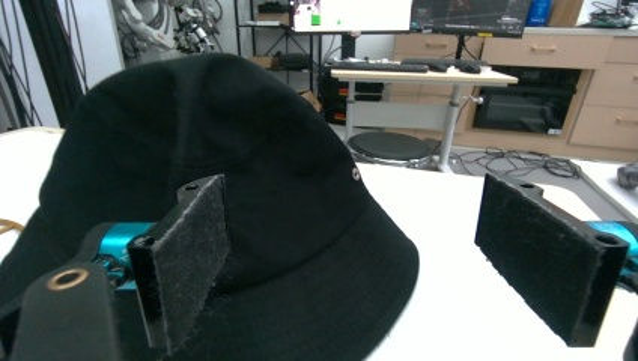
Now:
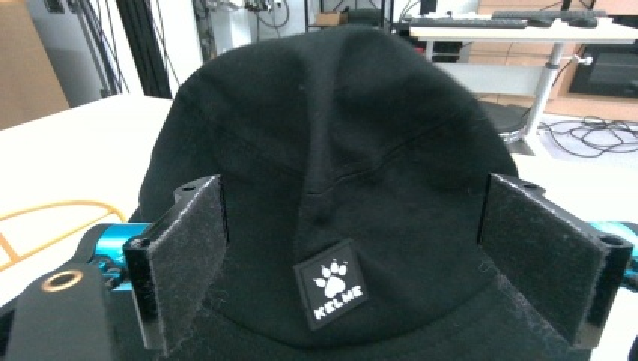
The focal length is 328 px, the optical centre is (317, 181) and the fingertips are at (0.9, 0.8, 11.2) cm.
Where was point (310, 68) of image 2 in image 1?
[180, 80]
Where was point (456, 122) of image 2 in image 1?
[299, 122]
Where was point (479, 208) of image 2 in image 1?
[325, 187]
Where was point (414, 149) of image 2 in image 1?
[274, 144]
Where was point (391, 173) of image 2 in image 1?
[258, 164]
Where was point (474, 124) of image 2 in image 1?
[311, 122]
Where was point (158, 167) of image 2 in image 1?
[60, 167]
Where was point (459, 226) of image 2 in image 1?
[312, 201]
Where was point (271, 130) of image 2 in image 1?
[158, 131]
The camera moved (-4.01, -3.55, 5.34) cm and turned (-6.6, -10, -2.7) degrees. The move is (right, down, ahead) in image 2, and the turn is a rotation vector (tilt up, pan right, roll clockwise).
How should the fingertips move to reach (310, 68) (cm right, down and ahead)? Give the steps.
Match in image 1: (180, 80)
Lens distortion: small
Corrected for the turn = (180, 80) rotated by (6.6, 10, 2.7) degrees = (245, 39)
Shift in x = 245 - 310 = -65 px
Pixels from centre = 245 - 317 = -72 px
Depth = (focal length * move right - pixels from centre * move ahead) / shift = (328 * (-4.01) - (-72) * 5.34) / (-65) = (-1315.28 - (-384.48)) / (-65) = -930.8 / (-65) = 14.3 cm
Right of the camera = (x - centre x) * depth / focal length = (310 - 317) * 14.3 / 328 = -0.3 cm
Down from the camera = (y - centre y) * depth / focal length = (68 - 181) * 14.3 / 328 = -4.9 cm
From the fingertips = (right, down, depth) - fingertips = (-0.3, -4.9, 14.3) - (0.9, 0.8, 11.2) = (-1.2, -5.7, 3.1) cm
Would closing now pinch that exact spot? no
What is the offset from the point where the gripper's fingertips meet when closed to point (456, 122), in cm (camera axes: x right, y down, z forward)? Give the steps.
Match in image 1: (299, 122)
Lens distortion: small
Corrected for the turn = (299, 122) rotated by (6.6, 10, 2.7) degrees = (361, 82)
Shift in x = 361 - 456 = -95 px
Pixels from centre = 361 - 317 = 44 px
Depth = (focal length * move right - pixels from centre * move ahead) / shift = (328 * (-4.01) - 44 * 5.34) / (-95) = (-1315.28 - 234.96) / (-95) = -1550.24 / (-95) = 16.3 cm
Right of the camera = (x - centre x) * depth / focal length = (456 - 317) * 16.3 / 328 = 6.9 cm
Down from the camera = (y - centre y) * depth / focal length = (122 - 181) * 16.3 / 328 = -2.9 cm
From the fingertips = (right, down, depth) - fingertips = (6.9, -2.9, 16.3) - (0.9, 0.8, 11.2) = (6.0, -3.7, 5.1) cm
Would closing now pinch that exact spot? no
